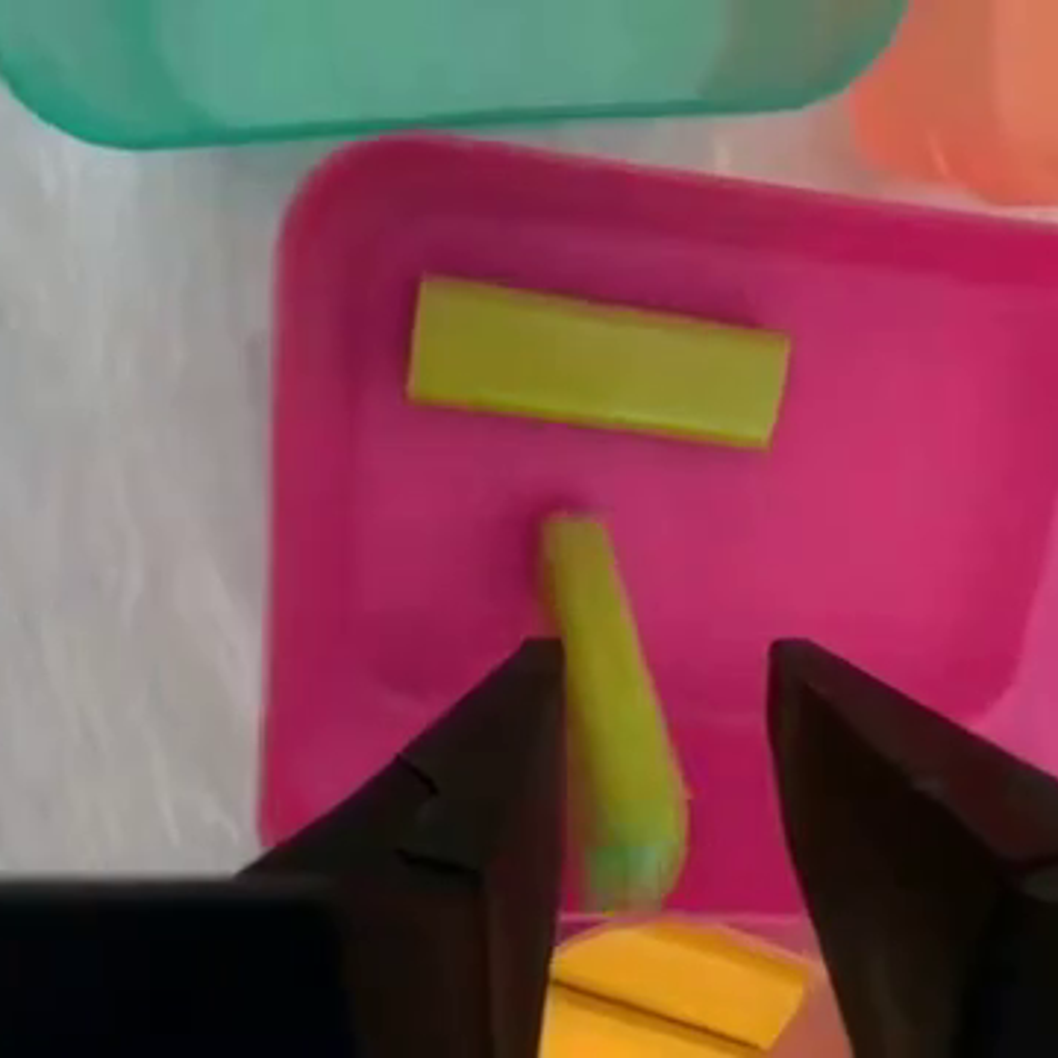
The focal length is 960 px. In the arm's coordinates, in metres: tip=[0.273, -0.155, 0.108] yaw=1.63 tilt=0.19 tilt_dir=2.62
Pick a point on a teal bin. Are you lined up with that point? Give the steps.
Teal bin: at (139, 72)
Spot straight below the gripper: (558, 520)
Error right in the picture: about -0.082 m
Error up in the picture: about 0.090 m
Picture right, in the arm's axes = (cos(yaw), sin(yaw)) = (cos(1.63), sin(1.63)) = (-0.059, 0.998)
Picture up, in the arm's axes = (-sin(yaw), cos(yaw)) = (-0.998, -0.059)
Move = error right * picture right + error up * picture up = -0.082 * (-0.059, 0.998) + 0.090 * (-0.998, -0.059) = (-0.085, -0.087) m
Goal = tip + move = (0.273, -0.155) + (-0.085, -0.087) = (0.188, -0.242) m
Distance to move = sqrt((-0.085)^2 + (-0.087)^2) = 0.122 m
Lined up (within 0.02 m)? 0.122 >= 0.02, so no
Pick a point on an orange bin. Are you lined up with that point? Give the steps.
Orange bin: at (1033, 101)
Spot straight below the gripper: (558, 520)
Error right in the picture: about 0.102 m
Error up in the picture: about 0.089 m
Picture right, in the arm's axes = (cos(yaw), sin(yaw)) = (cos(1.63), sin(1.63)) = (-0.059, 0.998)
Picture up, in the arm's axes = (-sin(yaw), cos(yaw)) = (-0.998, -0.059)
Move = error right * picture right + error up * picture up = 0.102 * (-0.059, 0.998) + 0.089 * (-0.998, -0.059) = (-0.095, 0.097) m
Goal = tip + move = (0.273, -0.155) + (-0.095, 0.097) = (0.178, -0.058) m
Distance to move = sqrt((-0.095)^2 + 0.097^2) = 0.136 m
Lined up (within 0.02 m)? 0.136 >= 0.02, so no
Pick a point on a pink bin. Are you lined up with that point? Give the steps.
Pink bin: at (1047, 509)
Spot straight below the gripper: (558, 520)
Error right in the picture: about 0.119 m
Error up in the picture: about -0.001 m
Picture right, in the arm's axes = (cos(yaw), sin(yaw)) = (cos(1.63), sin(1.63)) = (-0.059, 0.998)
Picture up, in the arm's axes = (-sin(yaw), cos(yaw)) = (-0.998, -0.059)
Move = error right * picture right + error up * picture up = 0.119 * (-0.059, 0.998) + (-0.001) * (-0.998, -0.059) = (-0.006, 0.119) m
Goal = tip + move = (0.273, -0.155) + (-0.006, 0.119) = (0.267, -0.036) m
Distance to move = sqrt((-0.006)^2 + 0.119^2) = 0.119 m
Lined up (within 0.02 m)? 0.119 >= 0.02, so no
